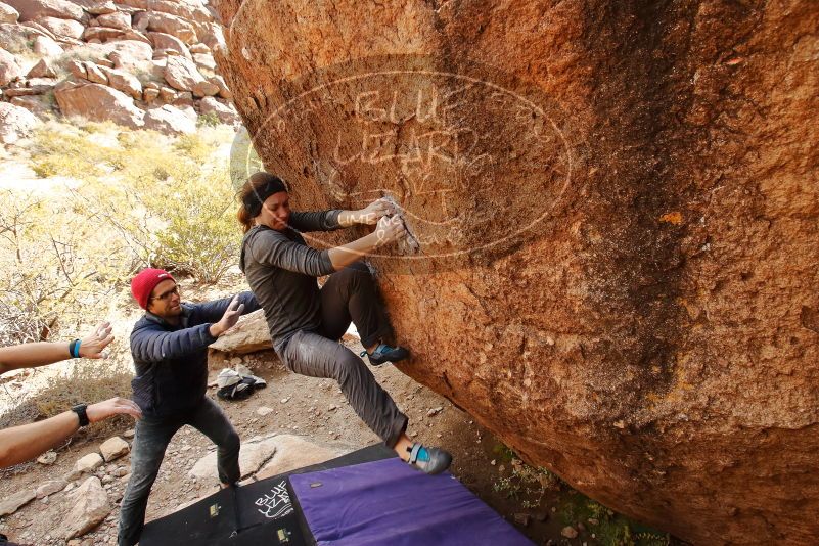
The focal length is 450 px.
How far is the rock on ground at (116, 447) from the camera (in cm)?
404.3
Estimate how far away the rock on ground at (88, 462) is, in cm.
391.5
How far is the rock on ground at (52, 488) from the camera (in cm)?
372.0
